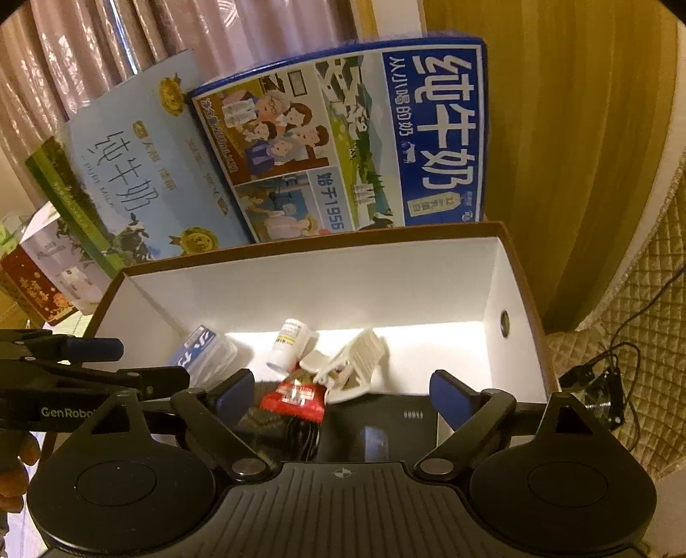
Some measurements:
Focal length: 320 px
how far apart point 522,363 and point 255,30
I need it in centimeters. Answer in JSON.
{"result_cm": 118.7}
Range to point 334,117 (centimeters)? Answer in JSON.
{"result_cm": 26.4}
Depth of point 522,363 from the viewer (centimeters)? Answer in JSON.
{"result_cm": 17.0}
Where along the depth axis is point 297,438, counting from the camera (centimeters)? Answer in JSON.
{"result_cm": 22.7}
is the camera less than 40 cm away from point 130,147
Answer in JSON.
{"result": true}
